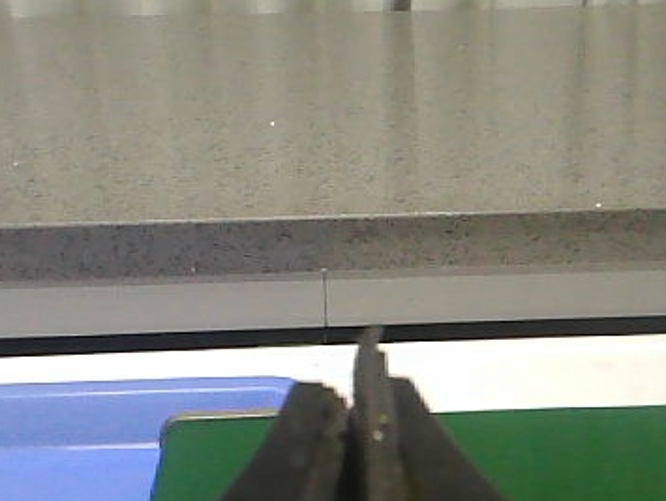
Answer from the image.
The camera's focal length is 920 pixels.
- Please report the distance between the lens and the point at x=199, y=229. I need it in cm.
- 58.6cm
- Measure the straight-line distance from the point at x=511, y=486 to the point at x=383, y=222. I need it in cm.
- 23.0cm
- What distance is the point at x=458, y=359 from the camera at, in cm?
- 61.0cm
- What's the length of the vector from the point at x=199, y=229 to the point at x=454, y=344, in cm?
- 18.9cm
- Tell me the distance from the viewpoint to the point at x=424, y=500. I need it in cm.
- 8.6cm
